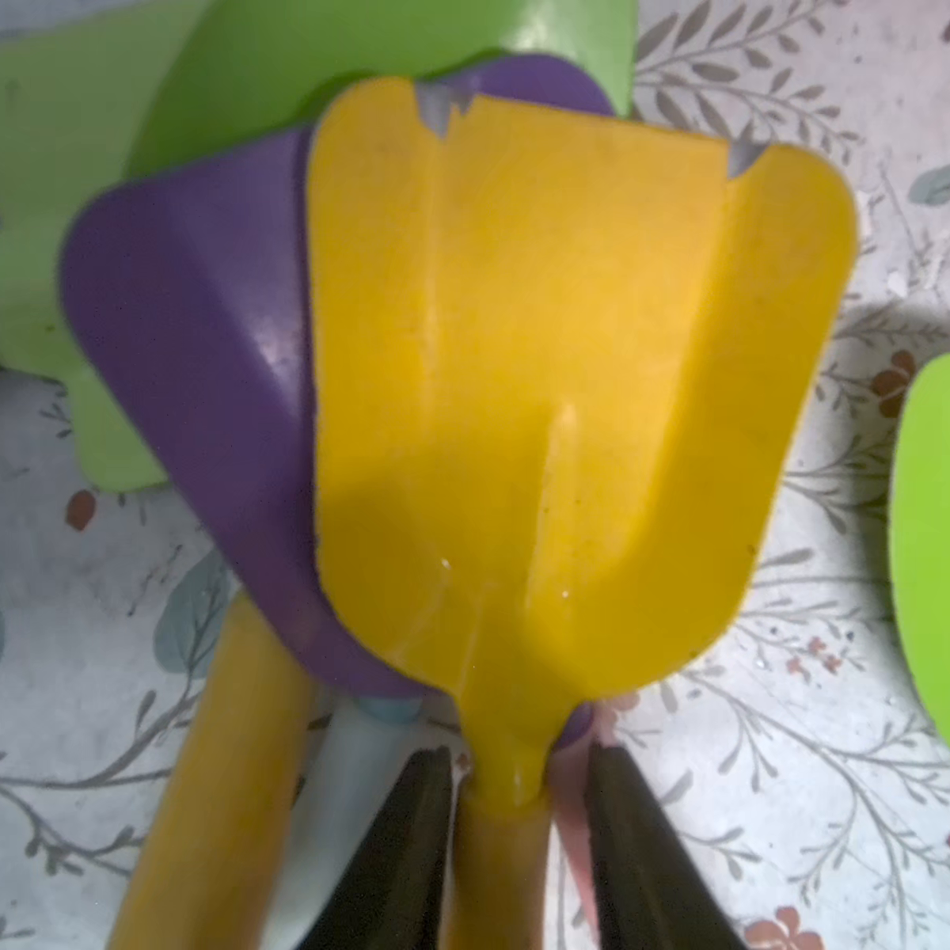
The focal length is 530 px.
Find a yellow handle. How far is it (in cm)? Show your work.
Pixel: (197, 895)
Opposite edges: (173, 771), (288, 812)
Apparent size = sqrt((288 - 173)^2 + (812 - 771)^2) = 122 px
Actual size ≈ 2.2 cm
Distance = focal length * actual size / apparent size = 530 * 2.2 / 122 = 9.6 cm
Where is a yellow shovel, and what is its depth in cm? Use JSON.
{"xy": [577, 282], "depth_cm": 7.6}
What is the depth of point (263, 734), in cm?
10.2
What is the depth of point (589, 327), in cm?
7.7
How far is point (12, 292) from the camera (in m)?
0.094
